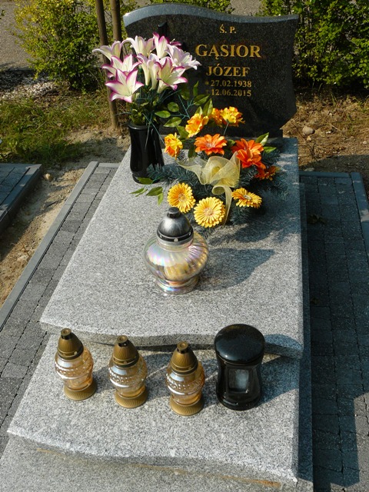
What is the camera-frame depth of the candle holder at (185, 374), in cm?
157.4
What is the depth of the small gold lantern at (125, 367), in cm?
160.4
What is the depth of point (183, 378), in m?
1.514
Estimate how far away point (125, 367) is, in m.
1.544
